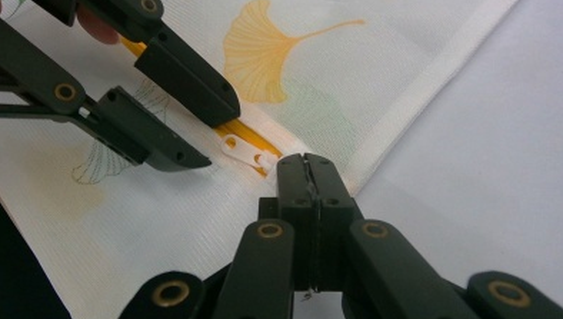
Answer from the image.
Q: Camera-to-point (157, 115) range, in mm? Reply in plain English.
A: It's roughly 137mm from the lens.
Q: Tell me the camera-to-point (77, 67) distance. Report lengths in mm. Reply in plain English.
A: Around 155mm.
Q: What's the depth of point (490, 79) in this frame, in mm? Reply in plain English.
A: About 121mm.
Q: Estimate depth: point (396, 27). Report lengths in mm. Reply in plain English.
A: About 134mm from the camera.
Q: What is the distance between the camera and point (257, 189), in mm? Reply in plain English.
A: About 119mm from the camera.
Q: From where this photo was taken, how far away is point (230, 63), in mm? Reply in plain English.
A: The depth is 139mm.
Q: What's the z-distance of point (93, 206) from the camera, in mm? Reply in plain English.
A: It's roughly 128mm from the lens.
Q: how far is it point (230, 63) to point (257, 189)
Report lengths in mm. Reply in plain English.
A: 60mm
